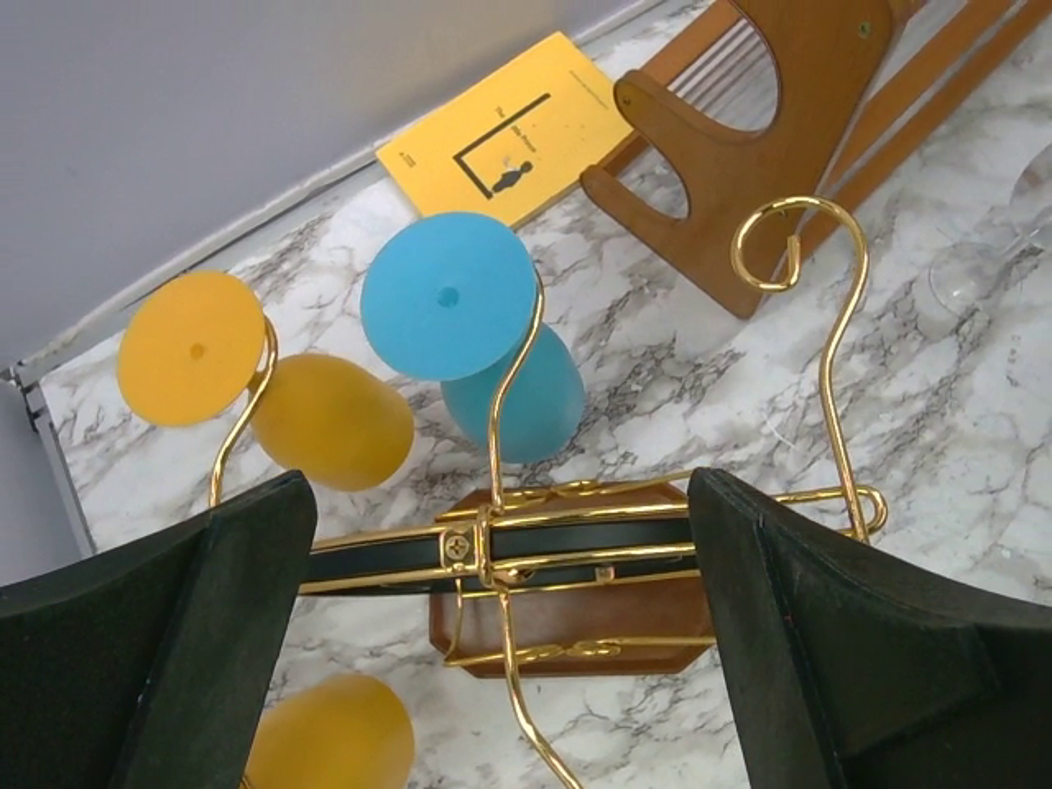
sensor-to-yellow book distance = 586 millimeters
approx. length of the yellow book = 215 millimeters
